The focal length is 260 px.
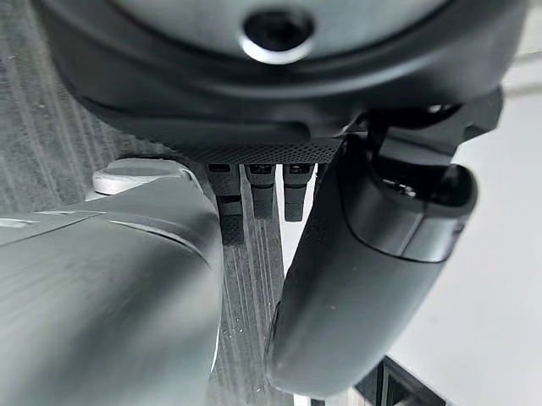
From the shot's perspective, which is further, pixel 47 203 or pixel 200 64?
pixel 47 203

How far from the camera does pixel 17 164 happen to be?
43.7cm

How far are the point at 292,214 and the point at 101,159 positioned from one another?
47.2 centimetres

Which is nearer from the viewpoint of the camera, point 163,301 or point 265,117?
point 265,117

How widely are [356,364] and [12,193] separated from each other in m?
0.621

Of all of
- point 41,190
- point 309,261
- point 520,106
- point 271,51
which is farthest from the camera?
point 41,190

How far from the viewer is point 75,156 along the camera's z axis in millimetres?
471

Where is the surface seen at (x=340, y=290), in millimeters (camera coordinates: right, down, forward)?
(14, 19, 62)

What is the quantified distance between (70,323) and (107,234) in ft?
0.146

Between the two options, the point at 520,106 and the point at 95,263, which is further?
the point at 520,106

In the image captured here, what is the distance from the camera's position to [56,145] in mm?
455

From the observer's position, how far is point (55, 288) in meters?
0.059

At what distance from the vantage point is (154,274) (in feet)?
0.270

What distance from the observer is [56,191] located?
1.546 ft

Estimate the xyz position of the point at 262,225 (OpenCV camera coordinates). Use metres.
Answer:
(-0.056, 0.034, 0.692)

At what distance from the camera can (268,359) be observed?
89 millimetres

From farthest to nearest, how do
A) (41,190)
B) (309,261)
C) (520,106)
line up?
(41,190) → (520,106) → (309,261)

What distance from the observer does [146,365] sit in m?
0.065

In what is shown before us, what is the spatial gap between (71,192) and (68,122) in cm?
12.6

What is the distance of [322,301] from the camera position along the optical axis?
65mm

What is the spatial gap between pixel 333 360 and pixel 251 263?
0.644 meters

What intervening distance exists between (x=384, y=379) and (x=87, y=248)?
549 millimetres

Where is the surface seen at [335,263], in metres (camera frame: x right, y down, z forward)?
(0.012, 0.012, 0.059)
